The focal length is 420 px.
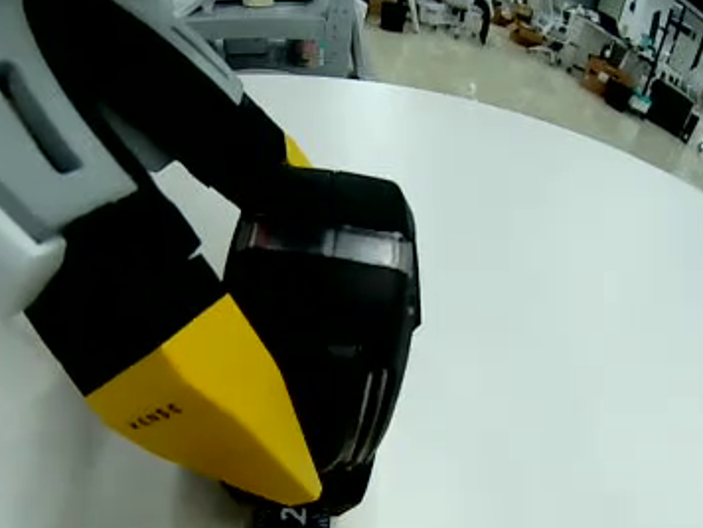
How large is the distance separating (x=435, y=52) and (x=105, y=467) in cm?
379.6

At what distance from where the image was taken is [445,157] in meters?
0.295

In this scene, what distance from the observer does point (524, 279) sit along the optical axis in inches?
8.42

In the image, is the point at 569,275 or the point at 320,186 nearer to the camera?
the point at 320,186

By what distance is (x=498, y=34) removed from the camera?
4.326 metres

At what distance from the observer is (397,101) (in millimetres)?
359

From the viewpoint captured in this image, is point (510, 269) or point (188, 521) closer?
point (188, 521)

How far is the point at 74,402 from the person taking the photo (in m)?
0.131

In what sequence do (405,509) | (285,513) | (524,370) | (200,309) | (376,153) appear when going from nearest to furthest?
(200,309) < (285,513) < (405,509) < (524,370) < (376,153)

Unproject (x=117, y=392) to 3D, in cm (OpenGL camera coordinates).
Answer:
(-3.7, -1.9, -5.7)

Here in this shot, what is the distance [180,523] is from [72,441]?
0.054 metres

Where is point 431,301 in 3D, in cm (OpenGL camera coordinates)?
(3.7, -1.7, -19.2)

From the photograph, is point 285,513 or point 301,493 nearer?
point 301,493

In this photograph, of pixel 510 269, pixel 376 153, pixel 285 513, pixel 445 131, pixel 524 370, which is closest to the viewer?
pixel 285 513

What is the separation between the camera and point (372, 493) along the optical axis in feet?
0.414

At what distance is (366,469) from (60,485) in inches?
4.38

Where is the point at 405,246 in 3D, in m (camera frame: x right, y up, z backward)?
(0.012, 0.004, -0.092)

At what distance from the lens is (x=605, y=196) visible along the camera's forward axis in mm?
310

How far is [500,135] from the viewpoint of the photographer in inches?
13.59

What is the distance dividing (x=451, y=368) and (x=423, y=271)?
0.180ft

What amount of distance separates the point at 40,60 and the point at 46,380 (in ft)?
0.458

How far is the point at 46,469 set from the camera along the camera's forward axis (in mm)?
109

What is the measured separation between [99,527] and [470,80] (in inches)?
130.35
